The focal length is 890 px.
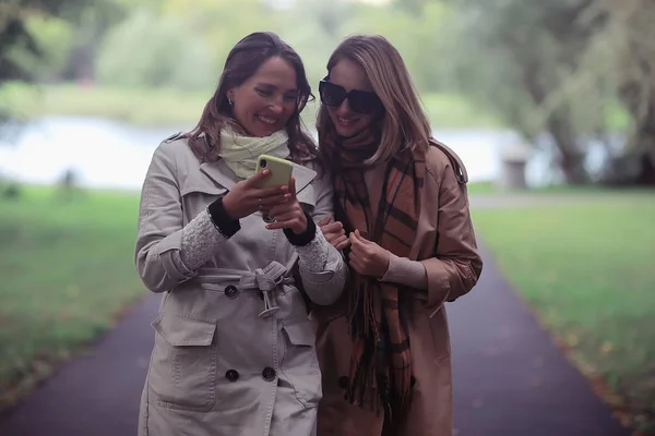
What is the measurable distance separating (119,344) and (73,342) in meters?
0.39

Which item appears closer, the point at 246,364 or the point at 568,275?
the point at 246,364

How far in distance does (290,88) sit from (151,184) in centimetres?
46

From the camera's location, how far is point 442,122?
13.4 meters

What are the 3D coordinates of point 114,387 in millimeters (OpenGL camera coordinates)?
(-1404, -1117, -5832)

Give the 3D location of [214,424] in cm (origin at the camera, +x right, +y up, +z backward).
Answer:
(-29, -54, -231)

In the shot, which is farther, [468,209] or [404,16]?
[404,16]

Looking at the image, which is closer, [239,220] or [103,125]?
[239,220]

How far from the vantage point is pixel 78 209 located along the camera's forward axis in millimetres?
13789

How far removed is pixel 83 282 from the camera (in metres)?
9.13

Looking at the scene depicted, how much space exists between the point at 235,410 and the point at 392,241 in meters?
0.66

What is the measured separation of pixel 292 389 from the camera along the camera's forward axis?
2355 mm

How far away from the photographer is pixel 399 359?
8.45 ft

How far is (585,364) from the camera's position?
21.8ft

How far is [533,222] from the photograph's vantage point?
12875mm

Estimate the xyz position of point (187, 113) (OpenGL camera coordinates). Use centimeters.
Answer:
(-162, 121, -1025)

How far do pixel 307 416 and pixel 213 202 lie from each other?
64 centimetres

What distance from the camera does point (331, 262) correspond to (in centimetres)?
230

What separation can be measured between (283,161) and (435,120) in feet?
31.0

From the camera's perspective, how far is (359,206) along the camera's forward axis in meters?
2.55

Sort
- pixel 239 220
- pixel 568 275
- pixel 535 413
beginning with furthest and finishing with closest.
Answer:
pixel 568 275, pixel 535 413, pixel 239 220

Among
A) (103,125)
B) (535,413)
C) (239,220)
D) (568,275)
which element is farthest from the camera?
(103,125)

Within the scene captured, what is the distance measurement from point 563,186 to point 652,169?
5.09ft
